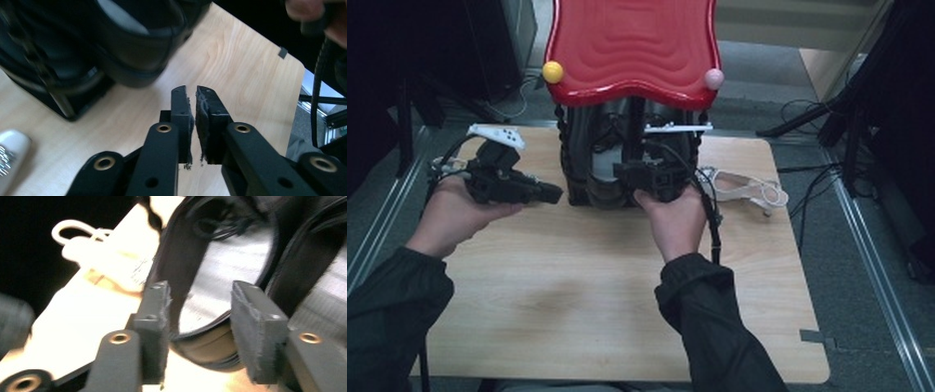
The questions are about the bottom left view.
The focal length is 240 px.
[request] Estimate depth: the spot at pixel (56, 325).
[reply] 45.1 cm
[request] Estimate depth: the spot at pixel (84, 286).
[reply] 48.1 cm
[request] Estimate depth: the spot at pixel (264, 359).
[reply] 7.6 cm
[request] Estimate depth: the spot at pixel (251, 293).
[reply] 9.2 cm
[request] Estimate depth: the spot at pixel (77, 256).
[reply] 43.5 cm
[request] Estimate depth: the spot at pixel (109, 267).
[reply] 43.0 cm
